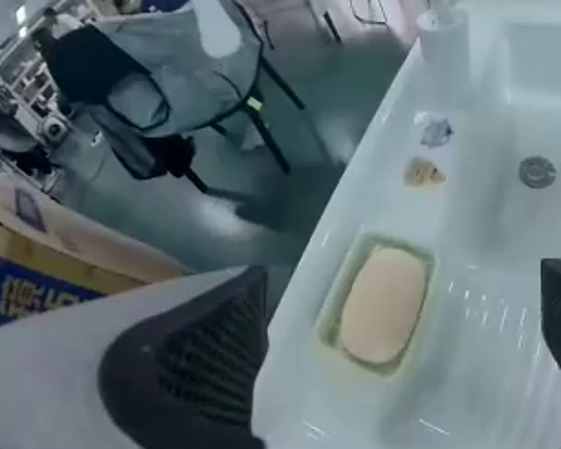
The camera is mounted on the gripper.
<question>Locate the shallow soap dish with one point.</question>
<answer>(338,341)</answer>
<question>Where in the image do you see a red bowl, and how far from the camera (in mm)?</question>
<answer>I'd need a view that shows the red bowl, and this one doesn't.</answer>
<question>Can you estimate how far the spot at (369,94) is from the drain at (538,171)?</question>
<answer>899 millimetres</answer>
